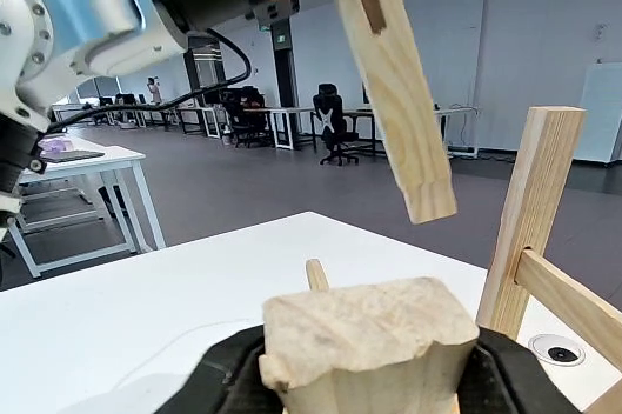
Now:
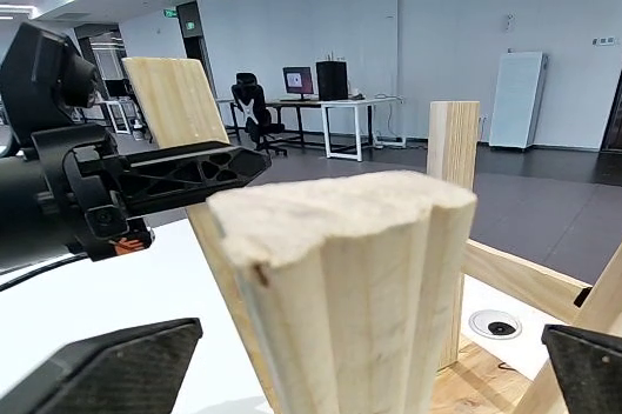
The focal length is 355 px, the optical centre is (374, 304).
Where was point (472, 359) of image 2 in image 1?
hidden
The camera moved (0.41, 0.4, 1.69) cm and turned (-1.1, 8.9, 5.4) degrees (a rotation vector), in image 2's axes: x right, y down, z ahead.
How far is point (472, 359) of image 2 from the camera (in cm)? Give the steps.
In image 1: hidden, so can't triangulate
Depth ≈ 32.8 cm
